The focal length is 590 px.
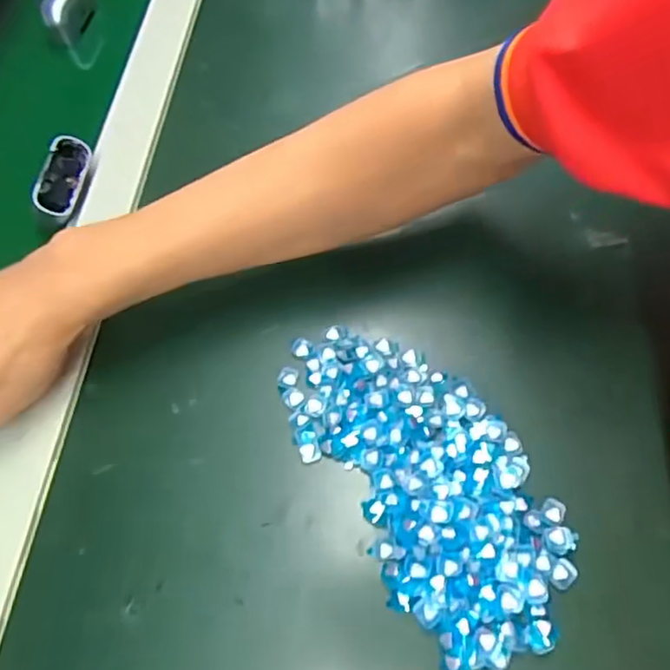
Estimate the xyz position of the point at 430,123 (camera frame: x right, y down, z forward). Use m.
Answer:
(0.045, -0.101, 0.284)

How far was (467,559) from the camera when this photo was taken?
272 millimetres

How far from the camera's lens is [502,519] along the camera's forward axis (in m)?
0.28

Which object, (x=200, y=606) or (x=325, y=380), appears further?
(x=325, y=380)

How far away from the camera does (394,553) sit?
27.9 centimetres

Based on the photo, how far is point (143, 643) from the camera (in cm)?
27.2

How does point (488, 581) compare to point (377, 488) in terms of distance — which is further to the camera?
point (377, 488)

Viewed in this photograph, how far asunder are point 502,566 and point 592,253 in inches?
7.69

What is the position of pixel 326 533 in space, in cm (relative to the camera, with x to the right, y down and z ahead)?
(-0.4, 9.8, 29.3)

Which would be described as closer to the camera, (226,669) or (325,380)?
(226,669)

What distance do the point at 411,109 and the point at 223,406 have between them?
183 mm

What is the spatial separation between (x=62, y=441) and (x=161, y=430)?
0.05m

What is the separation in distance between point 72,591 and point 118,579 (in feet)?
0.07

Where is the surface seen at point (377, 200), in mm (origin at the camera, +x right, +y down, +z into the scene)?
(22, -69, 304)

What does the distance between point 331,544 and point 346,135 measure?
198 mm

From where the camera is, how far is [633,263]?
0.35 meters

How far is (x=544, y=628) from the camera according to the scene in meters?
0.26

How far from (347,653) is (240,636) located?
0.05 meters

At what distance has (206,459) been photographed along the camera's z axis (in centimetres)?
31.5

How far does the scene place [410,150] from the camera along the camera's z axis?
29.0cm

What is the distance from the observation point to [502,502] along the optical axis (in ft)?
0.94
